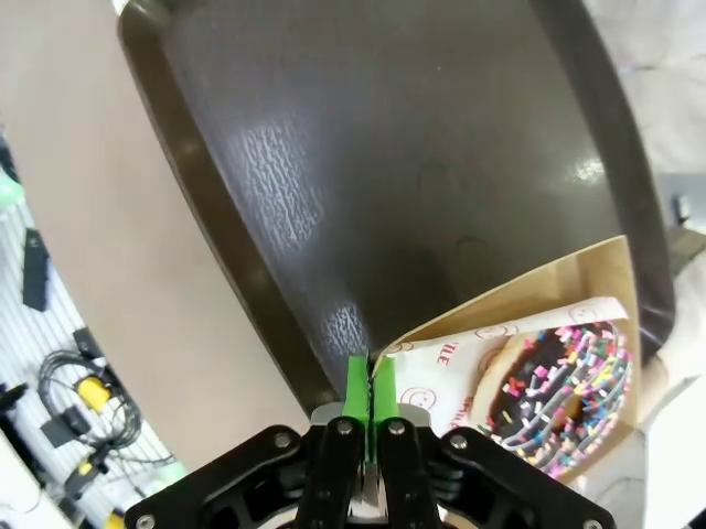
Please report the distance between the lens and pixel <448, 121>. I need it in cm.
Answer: 26.3 centimeters
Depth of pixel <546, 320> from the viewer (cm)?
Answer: 16.5 centimeters
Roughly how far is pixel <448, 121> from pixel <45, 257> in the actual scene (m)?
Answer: 0.695 meters
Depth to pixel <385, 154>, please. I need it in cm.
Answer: 26.6 centimeters
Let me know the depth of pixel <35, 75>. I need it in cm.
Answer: 37.3 centimeters
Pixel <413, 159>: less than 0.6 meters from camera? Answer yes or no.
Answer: yes
